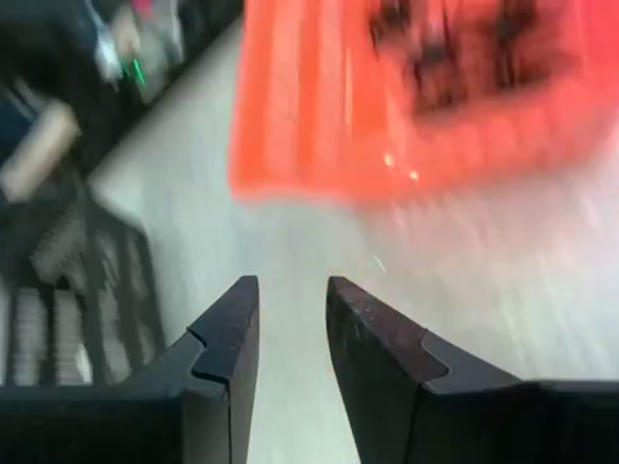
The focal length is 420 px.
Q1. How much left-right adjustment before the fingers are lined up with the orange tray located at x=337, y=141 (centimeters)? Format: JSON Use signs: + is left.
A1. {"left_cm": -2.1}

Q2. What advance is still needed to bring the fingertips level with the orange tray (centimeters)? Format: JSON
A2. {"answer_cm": 8.1}

